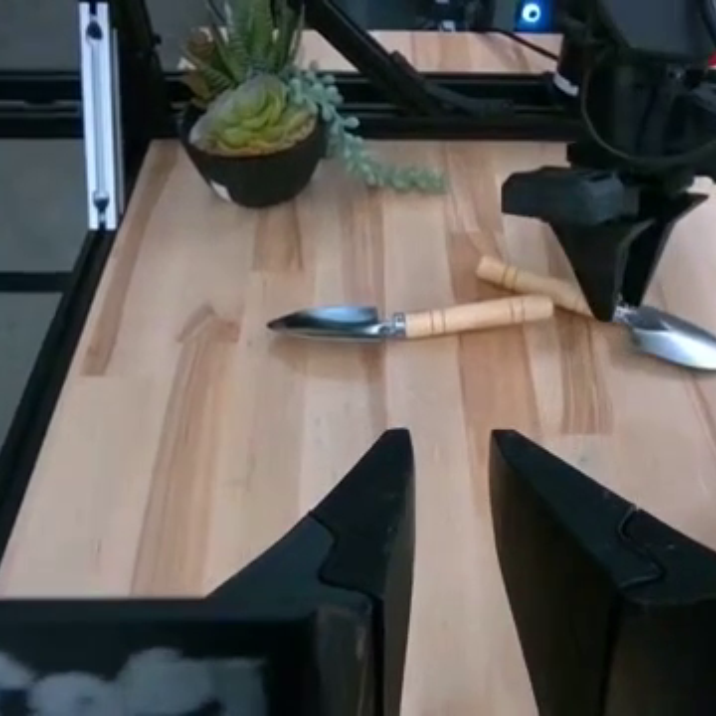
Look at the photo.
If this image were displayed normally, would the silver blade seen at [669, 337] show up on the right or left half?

Right.

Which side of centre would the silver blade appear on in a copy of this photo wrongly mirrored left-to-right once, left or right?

Left.

